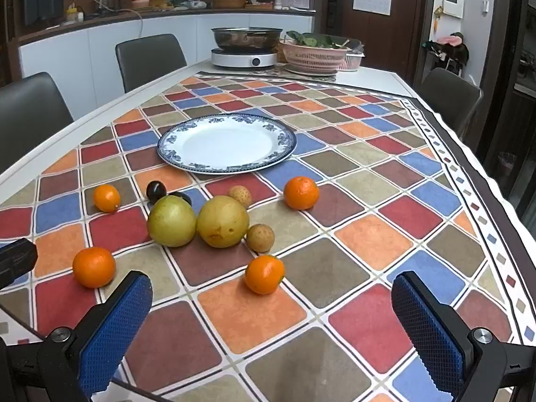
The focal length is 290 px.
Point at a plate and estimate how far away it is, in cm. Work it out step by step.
Location: (229, 143)
Edges: (158, 143), (296, 143)
Size in the image = 296 - 158 = 138 px
Real size: about 21.5 cm
Depth = focal length * real size / size in the image = 290 * 21.5 / 138 = 45.2 cm
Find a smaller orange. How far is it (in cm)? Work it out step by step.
Location: (300, 192)
Edges: (283, 192), (319, 192)
Size in the image = 319 - 283 = 36 px
Real size: about 3.9 cm
Depth = focal length * real size / size in the image = 290 * 3.9 / 36 = 31.4 cm
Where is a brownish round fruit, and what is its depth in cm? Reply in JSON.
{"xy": [261, 237], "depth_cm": 26.1}
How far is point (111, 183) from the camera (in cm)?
35.4
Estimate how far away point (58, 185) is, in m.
0.34
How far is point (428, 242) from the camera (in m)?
0.29
